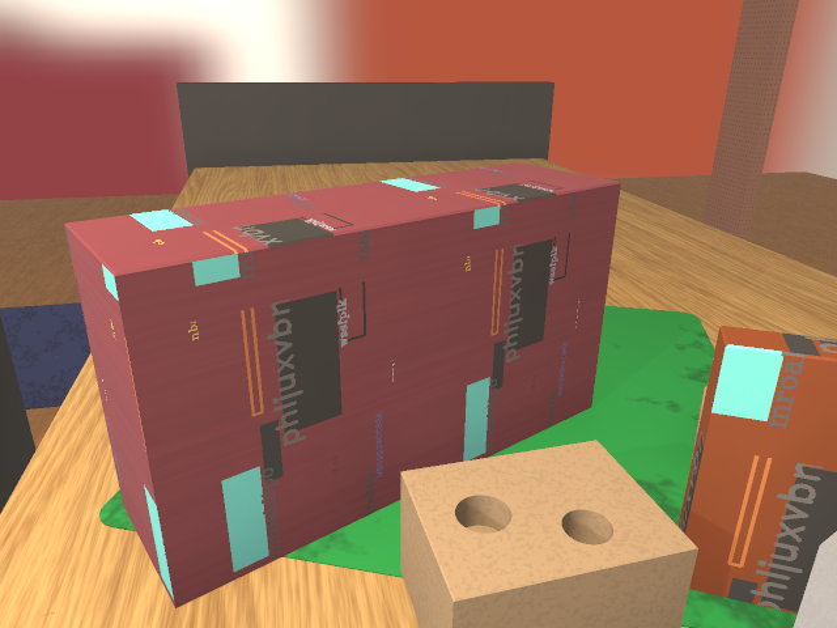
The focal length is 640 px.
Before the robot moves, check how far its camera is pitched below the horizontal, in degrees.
23
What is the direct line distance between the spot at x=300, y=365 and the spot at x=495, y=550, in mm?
89
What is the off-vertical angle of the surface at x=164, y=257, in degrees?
89
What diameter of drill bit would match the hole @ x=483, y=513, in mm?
18
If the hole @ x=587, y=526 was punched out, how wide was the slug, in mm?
16
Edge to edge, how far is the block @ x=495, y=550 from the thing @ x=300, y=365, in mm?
32
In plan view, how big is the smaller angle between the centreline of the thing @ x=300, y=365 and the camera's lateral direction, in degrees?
37
